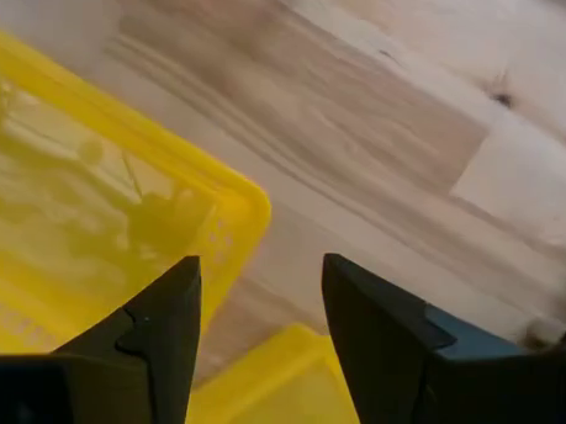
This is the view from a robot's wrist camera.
the yellow basket at 12,215 fingertip range (inches):
5.3
